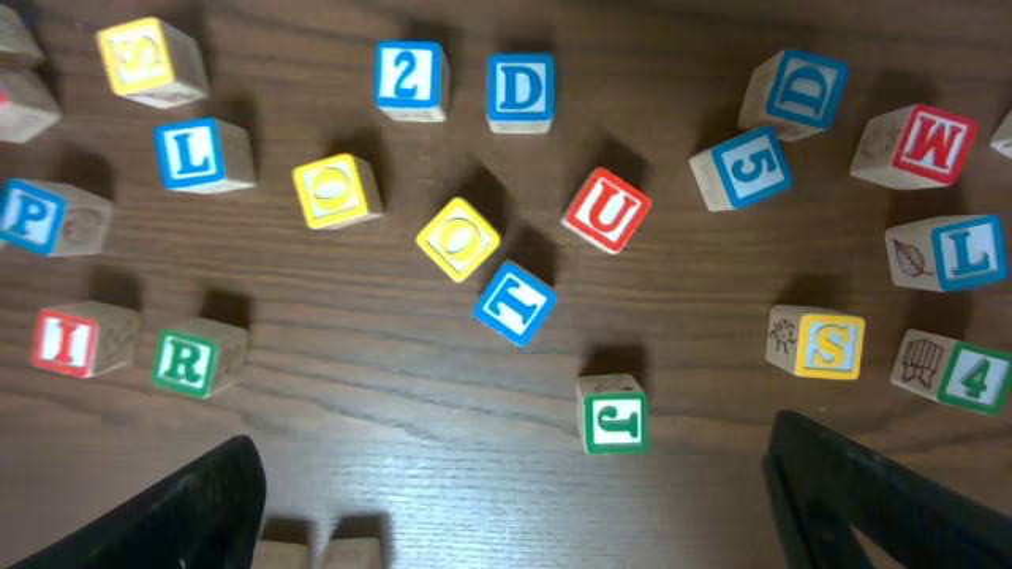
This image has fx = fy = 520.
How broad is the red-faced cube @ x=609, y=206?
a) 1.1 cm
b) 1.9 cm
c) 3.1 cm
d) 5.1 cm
c)
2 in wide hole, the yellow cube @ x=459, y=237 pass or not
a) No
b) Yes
b)
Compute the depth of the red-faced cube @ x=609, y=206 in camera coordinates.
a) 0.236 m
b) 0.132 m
a)
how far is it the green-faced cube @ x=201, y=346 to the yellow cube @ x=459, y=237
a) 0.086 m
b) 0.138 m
b)
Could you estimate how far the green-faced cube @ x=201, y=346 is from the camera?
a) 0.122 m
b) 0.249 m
b)
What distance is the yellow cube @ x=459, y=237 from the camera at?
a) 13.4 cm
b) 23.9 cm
b)
